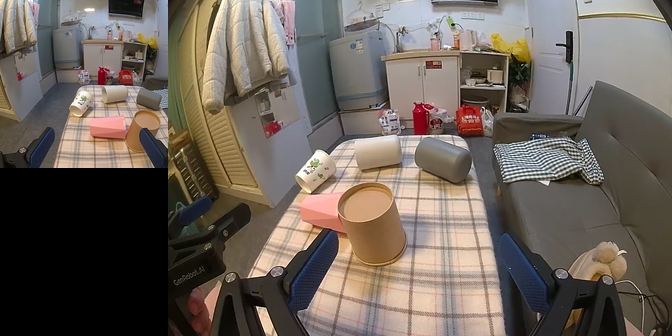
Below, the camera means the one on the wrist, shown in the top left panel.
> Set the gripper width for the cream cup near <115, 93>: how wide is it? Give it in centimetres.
6.9 centimetres
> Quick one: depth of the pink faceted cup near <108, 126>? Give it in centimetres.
26.4 centimetres
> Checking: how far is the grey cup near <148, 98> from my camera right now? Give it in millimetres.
392 millimetres
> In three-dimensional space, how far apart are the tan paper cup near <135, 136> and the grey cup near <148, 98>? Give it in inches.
8.7 inches
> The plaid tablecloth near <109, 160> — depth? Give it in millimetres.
227 millimetres
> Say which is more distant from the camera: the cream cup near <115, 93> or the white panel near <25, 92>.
The white panel
